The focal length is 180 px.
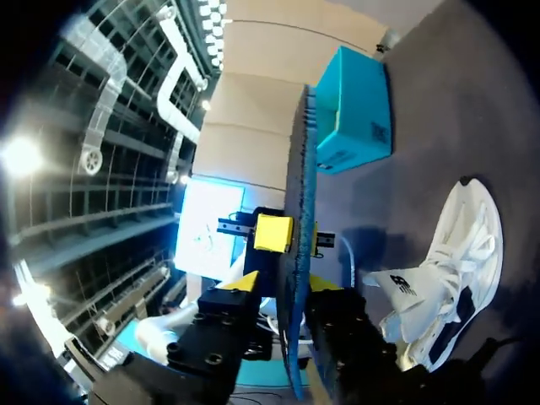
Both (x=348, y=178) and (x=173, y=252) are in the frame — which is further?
(x=173, y=252)

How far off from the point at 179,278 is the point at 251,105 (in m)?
7.23

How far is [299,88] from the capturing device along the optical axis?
6.252 ft

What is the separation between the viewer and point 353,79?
30.6cm

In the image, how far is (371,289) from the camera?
0.32 metres

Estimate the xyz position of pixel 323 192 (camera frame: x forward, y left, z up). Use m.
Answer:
(0.729, -0.174, 0.062)

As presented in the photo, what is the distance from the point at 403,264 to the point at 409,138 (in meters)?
0.24

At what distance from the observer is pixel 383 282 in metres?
0.10

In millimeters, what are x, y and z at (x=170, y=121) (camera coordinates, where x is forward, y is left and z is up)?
(4025, 3292, 2523)

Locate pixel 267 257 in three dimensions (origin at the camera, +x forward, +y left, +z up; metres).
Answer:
(0.200, 0.016, -0.058)

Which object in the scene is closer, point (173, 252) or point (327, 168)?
point (327, 168)

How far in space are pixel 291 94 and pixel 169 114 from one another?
407.8 cm

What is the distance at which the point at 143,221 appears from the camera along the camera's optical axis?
469.4 cm

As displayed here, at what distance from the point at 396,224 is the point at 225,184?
1.73 meters

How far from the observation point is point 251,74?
5.959ft

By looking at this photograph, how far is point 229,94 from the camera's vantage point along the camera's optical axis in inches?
71.23

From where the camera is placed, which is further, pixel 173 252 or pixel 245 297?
pixel 173 252

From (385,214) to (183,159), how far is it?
22.714ft

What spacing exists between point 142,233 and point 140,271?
1599 millimetres

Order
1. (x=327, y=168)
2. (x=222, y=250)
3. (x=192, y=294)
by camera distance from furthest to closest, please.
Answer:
(x=192, y=294) > (x=222, y=250) > (x=327, y=168)

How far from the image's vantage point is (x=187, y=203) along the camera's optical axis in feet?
5.56

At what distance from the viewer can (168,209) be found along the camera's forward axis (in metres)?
5.97

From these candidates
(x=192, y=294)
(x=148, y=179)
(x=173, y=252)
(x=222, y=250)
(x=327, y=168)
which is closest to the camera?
(x=327, y=168)
